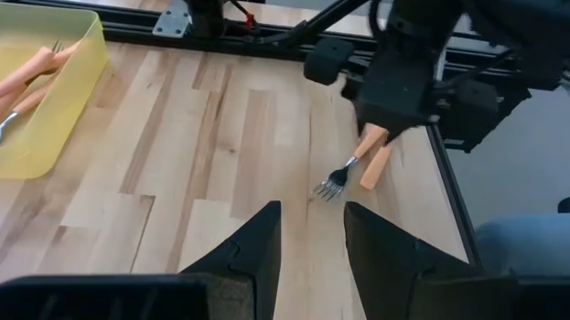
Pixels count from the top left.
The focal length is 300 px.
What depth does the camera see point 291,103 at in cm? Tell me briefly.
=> About 45.3 cm from the camera.
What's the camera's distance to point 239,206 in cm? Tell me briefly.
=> 34.5 cm, roughly.
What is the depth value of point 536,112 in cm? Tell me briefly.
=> Looks like 182.7 cm.
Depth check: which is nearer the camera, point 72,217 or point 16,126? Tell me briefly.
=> Point 72,217 is nearer.
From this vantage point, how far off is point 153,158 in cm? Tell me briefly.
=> I'd estimate 37.0 cm.
